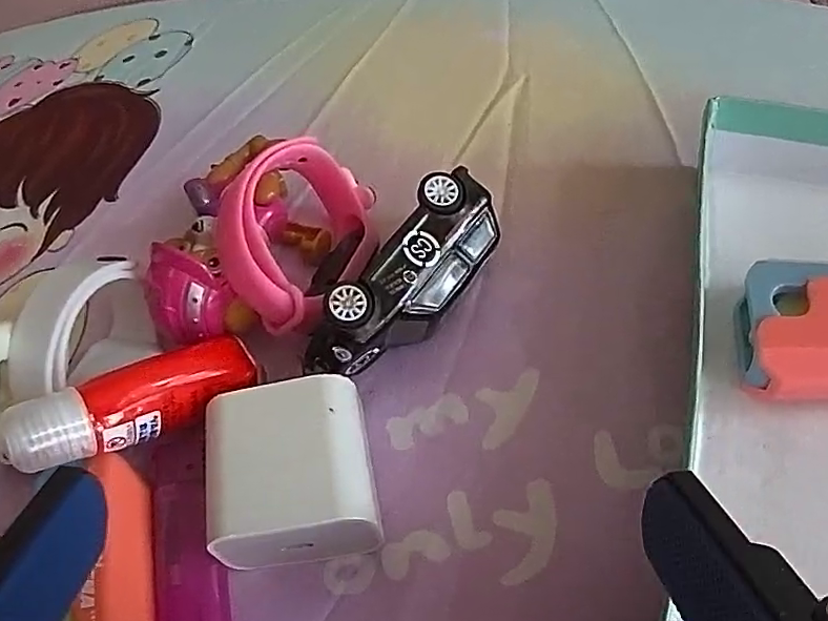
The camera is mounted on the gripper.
Question: Which way would a fan aimed from the black toy car seen at <411, 278> at the red bottle seen at <148, 394> push the air, right or left as seen by the camera?
Answer: Left.

Question: If the gripper drifted off the black toy car seen at <411, 278> and ended up over the red bottle seen at <148, 394>, which way did it drift, right or left?
Answer: Left.

Question: Which has less clearance from the photo's top edge, the red bottle seen at <148, 394> or the black toy car seen at <411, 278>?
Answer: The black toy car.

Question: If both were the same real size, which would look bigger in the photo: the pink watch seen at <295, 226> or the white charger cube seen at <290, 473>?
Answer: The white charger cube.

